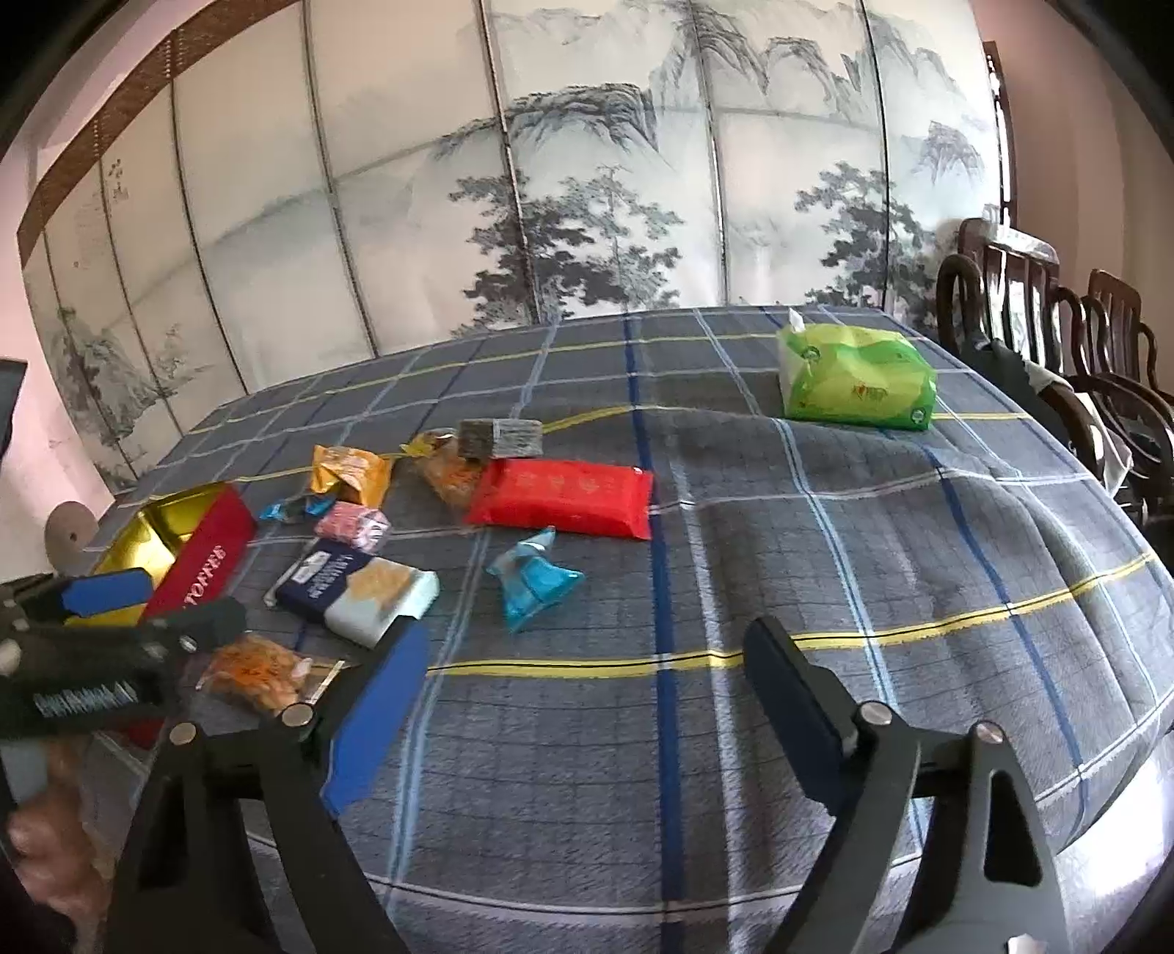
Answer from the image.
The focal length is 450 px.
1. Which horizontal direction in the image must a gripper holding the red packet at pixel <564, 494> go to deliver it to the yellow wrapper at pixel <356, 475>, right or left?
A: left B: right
A
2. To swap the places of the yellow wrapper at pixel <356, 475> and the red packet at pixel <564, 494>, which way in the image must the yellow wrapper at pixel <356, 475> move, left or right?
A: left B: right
B
